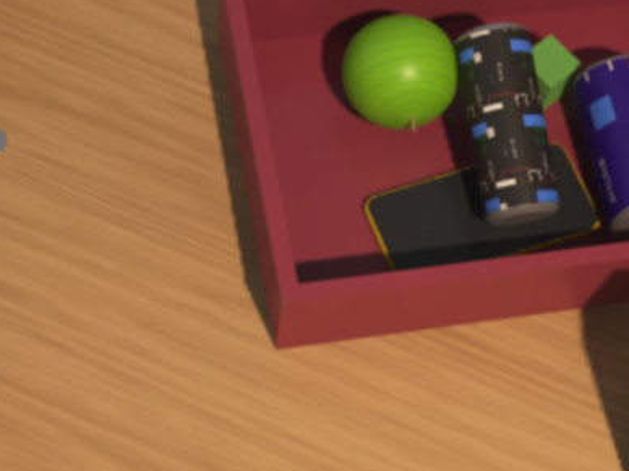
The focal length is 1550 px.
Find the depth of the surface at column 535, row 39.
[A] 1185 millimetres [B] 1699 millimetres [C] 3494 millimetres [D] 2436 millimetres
[A] 1185 millimetres
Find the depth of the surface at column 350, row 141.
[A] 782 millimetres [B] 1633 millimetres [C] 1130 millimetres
[C] 1130 millimetres
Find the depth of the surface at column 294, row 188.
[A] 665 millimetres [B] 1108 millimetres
[B] 1108 millimetres
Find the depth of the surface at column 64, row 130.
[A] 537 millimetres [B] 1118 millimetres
[B] 1118 millimetres
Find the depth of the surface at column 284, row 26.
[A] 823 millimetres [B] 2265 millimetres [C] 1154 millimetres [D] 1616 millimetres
[C] 1154 millimetres
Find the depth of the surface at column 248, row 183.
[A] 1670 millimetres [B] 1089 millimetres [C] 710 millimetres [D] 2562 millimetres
[B] 1089 millimetres
